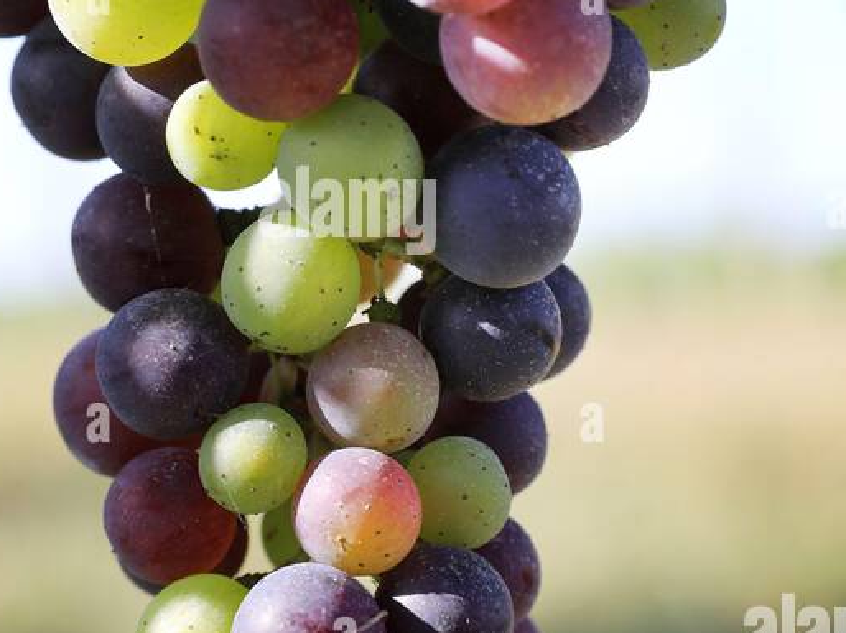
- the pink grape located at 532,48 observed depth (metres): 0.211
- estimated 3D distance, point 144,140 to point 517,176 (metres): 0.039
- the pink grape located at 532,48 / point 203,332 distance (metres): 0.044
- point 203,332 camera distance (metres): 0.234
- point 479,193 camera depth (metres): 0.219
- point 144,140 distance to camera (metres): 0.237
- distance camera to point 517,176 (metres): 0.219
